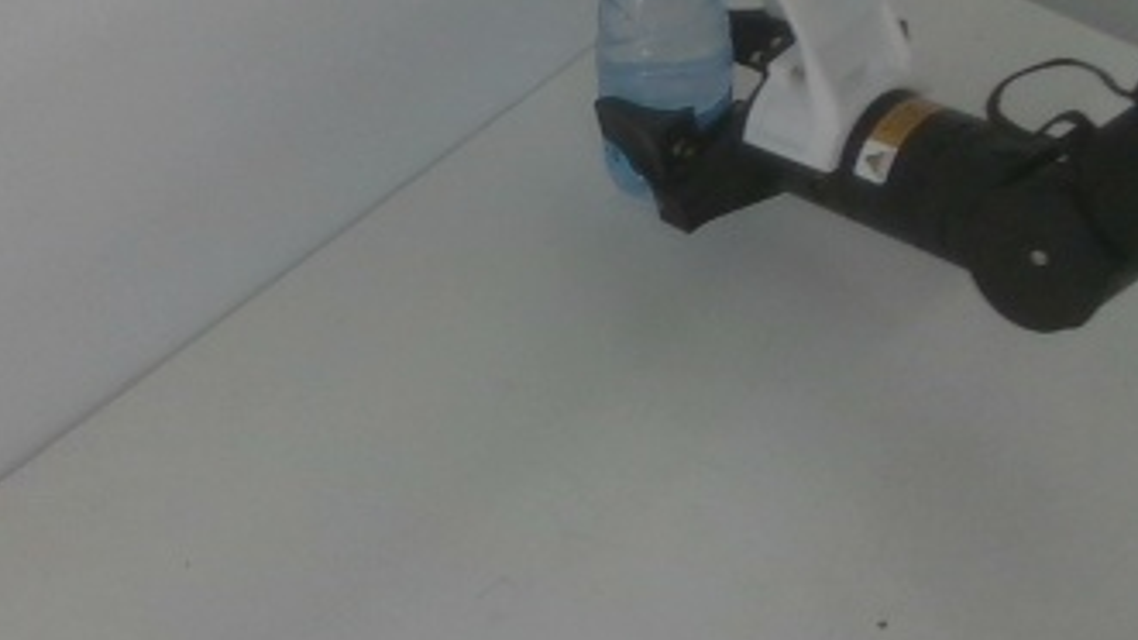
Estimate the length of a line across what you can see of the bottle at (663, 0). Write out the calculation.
True span: about 5.3 cm
Opposite edges: (603, 0), (723, 0)
Span in the image = 723 - 603 = 120 px
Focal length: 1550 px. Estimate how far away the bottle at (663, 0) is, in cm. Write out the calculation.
Distance = focal length * true span / span in the image = 1550 * 5.3 / 120 = 68.5 cm
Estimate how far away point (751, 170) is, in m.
0.72
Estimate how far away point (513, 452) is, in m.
0.71
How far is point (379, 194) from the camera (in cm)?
81.7
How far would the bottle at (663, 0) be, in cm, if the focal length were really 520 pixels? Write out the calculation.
Distance = focal length * true span / span in the image = 520 * 5.3 / 120 = 23.0 cm
